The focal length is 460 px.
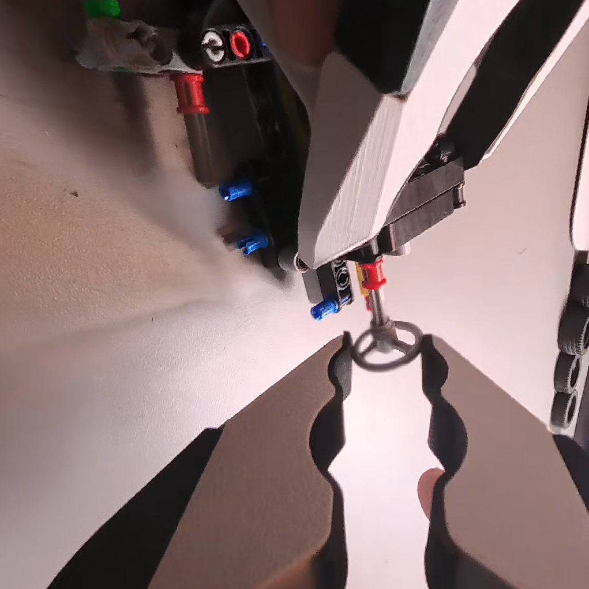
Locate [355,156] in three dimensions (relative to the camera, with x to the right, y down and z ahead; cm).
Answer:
(1.2, -2.4, 9.1)

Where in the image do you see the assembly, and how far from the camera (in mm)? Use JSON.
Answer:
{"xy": [428, 198], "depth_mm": 141}

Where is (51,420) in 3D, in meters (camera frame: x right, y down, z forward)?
(-0.058, 0.033, 0.126)

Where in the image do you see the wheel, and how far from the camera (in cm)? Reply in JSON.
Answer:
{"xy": [385, 349], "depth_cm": 13.9}

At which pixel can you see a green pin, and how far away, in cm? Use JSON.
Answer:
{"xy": [101, 9], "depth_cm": 12.3}

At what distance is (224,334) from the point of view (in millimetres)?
157

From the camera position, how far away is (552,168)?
328 millimetres

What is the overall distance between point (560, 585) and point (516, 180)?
11.03 inches

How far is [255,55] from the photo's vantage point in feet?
0.426

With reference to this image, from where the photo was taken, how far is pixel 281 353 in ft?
0.569

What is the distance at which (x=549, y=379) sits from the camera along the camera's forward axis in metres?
0.394

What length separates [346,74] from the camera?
8.2 centimetres

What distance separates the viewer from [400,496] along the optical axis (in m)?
0.240

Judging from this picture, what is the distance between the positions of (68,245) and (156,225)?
0.87 inches

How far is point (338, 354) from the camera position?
118 mm
